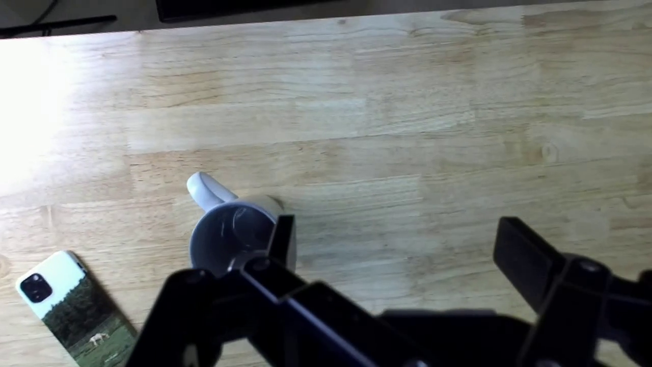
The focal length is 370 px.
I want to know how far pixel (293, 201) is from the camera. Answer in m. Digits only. 0.453
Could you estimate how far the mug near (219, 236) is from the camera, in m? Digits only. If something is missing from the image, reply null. 0.391
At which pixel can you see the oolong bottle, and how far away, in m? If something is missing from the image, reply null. null
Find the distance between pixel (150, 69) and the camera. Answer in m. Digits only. 0.430
